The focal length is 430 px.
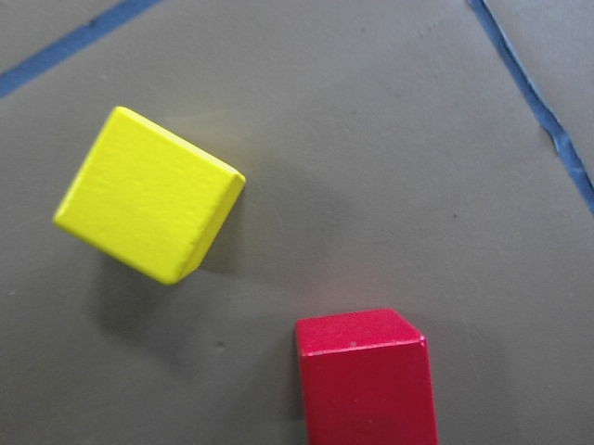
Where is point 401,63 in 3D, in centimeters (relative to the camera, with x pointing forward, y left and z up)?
(20.6, -4.9, 7.7)

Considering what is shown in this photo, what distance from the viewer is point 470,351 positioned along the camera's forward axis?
0.688 ft

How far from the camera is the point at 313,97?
0.204 m

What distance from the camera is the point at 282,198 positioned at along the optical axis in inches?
8.03

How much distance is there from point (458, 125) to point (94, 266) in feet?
0.606

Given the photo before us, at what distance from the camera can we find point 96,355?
0.201 meters

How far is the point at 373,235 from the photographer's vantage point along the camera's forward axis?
0.677ft

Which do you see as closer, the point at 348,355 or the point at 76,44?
the point at 348,355

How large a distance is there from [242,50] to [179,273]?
0.110 m

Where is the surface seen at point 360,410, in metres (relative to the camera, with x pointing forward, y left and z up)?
(0.156, -0.023, -0.067)

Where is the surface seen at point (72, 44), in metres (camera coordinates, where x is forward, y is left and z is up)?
(0.198, 0.103, 0.084)

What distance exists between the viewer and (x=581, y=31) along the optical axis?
21.0cm

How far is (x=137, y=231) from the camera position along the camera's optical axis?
15.4 centimetres

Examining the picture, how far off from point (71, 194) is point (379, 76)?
0.470ft

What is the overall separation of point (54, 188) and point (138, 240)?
0.075 meters

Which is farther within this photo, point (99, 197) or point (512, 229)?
point (512, 229)

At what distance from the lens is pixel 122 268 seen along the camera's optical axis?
20.1 centimetres

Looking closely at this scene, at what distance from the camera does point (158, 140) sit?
154 mm

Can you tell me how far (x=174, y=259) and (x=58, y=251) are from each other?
0.264 feet
